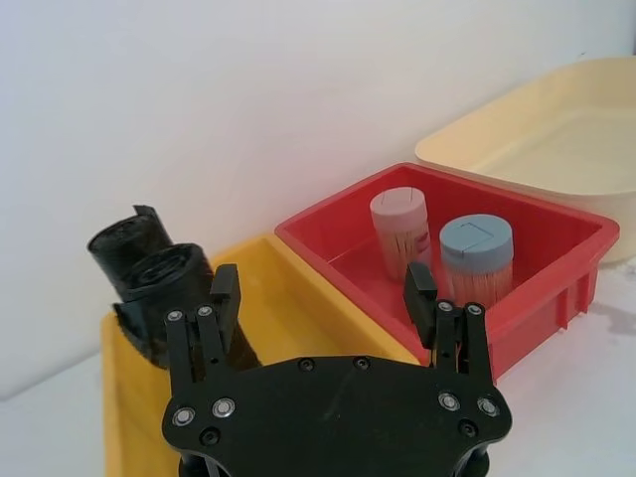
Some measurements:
### Could you estimate how far the point at (479, 28) is from the camera?
A. 13.6 inches
B. 49.2 inches
C. 20.9 inches
D. 32.0 inches
C

### Which is closest to the camera between the point at (619, 96) and the point at (567, 370)?
A. the point at (567, 370)
B. the point at (619, 96)
A

### From where this photo was taken, how far away is the point at (391, 61)?
A. 19.0 inches
B. 74.1 inches
C. 47.1 inches
D. 29.9 inches
A

### How far do you reckon the point at (479, 28) is from the point at (619, 96)?
A. 5.1 inches
B. 2.9 inches
C. 8.9 inches
D. 1.6 inches
C

### Quick one: the point at (187, 345) or the point at (307, 32), which is farther out from the camera?
A. the point at (307, 32)
B. the point at (187, 345)
A

### what depth is the point at (310, 123) at
A. 27.6 inches
B. 11.7 inches
C. 18.0 inches
C

